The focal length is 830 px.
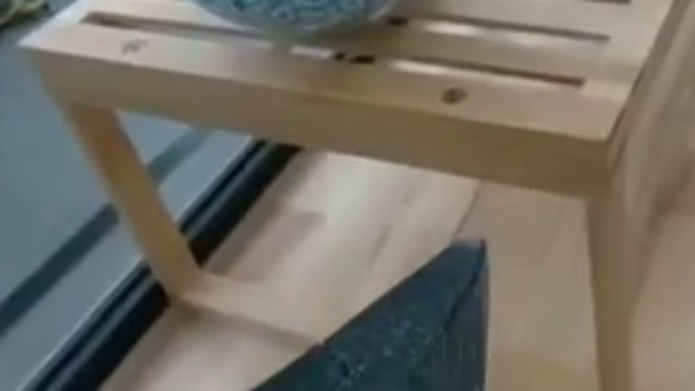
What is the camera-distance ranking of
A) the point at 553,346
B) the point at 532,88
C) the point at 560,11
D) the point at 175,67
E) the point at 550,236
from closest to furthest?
the point at 532,88, the point at 560,11, the point at 175,67, the point at 553,346, the point at 550,236

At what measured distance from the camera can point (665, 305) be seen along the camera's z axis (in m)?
0.38

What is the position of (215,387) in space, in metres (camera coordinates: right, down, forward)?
(-0.059, 0.090, 0.423)

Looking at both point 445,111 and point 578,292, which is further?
point 578,292

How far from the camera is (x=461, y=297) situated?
3.41 inches

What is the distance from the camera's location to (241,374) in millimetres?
424

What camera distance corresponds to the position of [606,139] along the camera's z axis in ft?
0.78

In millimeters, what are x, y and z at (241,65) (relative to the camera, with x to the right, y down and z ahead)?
(-37, -48, 313)

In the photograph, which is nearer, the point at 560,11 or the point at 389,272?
the point at 560,11

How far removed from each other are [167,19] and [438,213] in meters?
0.19

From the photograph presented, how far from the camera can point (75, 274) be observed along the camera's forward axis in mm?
1788

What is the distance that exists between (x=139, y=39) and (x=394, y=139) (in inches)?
4.81

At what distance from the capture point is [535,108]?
0.25m

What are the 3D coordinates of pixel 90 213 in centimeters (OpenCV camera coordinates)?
(-52.4, 3.2, 191.6)

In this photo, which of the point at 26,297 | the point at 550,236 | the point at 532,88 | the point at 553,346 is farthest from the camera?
the point at 26,297

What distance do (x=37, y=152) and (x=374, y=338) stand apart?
218.1cm

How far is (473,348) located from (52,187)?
79.69 inches

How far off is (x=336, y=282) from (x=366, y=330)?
374mm

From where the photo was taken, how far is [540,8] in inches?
11.62

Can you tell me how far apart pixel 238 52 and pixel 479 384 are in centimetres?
24.2

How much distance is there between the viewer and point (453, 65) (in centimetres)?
28.4

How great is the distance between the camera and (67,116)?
15.17 inches

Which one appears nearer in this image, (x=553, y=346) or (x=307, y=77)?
(x=307, y=77)
